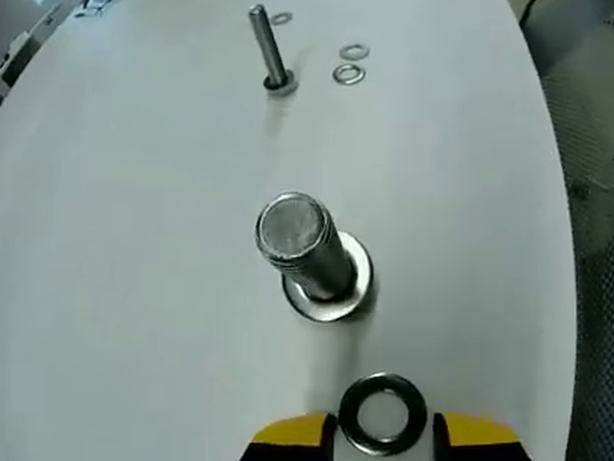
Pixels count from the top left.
[request] From where this photo was taken, how far away is the thinner bolt near (268, 49)? No need to be exact. Answer in a sentence.
[reply] The range from the camera to the thinner bolt near (268, 49) is 16 cm.
[request] Who is nearer to the camera, the stud near (300, 245) or the washer near (381, 413)? Answer in a sentence.
[reply] Of the stud near (300, 245) and the washer near (381, 413), the camera is closer to the stud.
[request] camera to the spot at pixel (262, 358) longer than camera to the spot at pixel (291, 440)? (yes/no)
[reply] Yes
[request] how far away is the spot at pixel (161, 422) from the camera in this shot
No need to be exact. Answer in a sentence.
[reply] Seen from the camera, the spot at pixel (161, 422) lies at a depth of 13 cm.
[request] Which has more distance from the camera: the spot at pixel (162, 162) or the spot at pixel (309, 440)? Answer in a sentence.
[reply] Of the two, the spot at pixel (309, 440) and the spot at pixel (162, 162), the farther is the spot at pixel (162, 162).
[request] From where this photo was taken, how far away is the spot at pixel (301, 88)? No need to be exact. Answer in a sentence.
[reply] Relative to the camera, the spot at pixel (301, 88) sits at a depth of 19 cm.
[request] From this vantage point, how far off is the spot at pixel (313, 392)? No need to be exact. Answer in a sentence.
[reply] Looking through the camera, the spot at pixel (313, 392) is about 12 cm away.
[request] How far does the spot at pixel (162, 162) sit from the thinner bolt near (268, 49)? No need to be exact. Answer in a sentence.
[reply] Taking depth into account, the thinner bolt near (268, 49) and the spot at pixel (162, 162) are 9 cm apart.
